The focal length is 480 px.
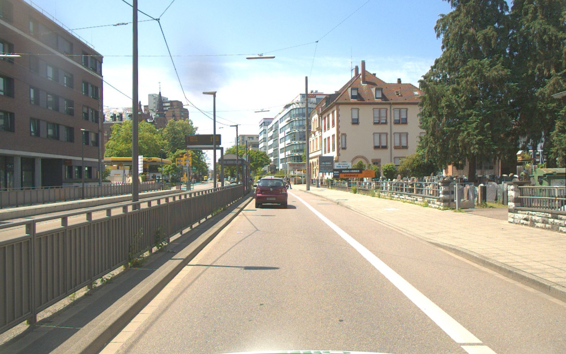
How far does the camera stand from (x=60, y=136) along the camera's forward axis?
51352mm

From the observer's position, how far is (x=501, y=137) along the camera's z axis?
2729 cm

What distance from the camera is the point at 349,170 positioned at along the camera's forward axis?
5430cm

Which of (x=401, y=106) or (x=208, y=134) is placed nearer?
(x=208, y=134)

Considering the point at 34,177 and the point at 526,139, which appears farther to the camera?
the point at 34,177

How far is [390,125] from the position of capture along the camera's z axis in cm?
6796

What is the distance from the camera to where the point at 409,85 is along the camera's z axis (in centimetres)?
7121

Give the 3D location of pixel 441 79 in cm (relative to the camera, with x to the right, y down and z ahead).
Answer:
(987, -578, 3053)

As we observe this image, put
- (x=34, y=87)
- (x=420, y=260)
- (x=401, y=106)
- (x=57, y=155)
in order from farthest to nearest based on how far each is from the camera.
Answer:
(x=401, y=106)
(x=57, y=155)
(x=34, y=87)
(x=420, y=260)

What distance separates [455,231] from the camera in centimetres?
1265

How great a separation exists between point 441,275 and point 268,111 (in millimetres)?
47515

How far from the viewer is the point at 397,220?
16002 millimetres

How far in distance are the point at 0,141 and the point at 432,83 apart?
34992 millimetres

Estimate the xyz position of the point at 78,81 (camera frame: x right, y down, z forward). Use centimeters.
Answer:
(-2465, -1046, 5621)

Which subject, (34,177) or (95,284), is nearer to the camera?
(95,284)

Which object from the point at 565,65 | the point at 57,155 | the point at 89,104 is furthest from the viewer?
the point at 89,104

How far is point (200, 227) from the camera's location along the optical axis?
42.9ft

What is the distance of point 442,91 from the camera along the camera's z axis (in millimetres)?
28126

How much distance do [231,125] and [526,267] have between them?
25237 millimetres

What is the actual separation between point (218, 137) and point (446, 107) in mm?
13259

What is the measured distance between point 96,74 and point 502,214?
57670 millimetres

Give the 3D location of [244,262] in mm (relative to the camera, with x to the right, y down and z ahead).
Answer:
(-733, 1447, 8166)

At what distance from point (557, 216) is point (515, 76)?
61.0ft
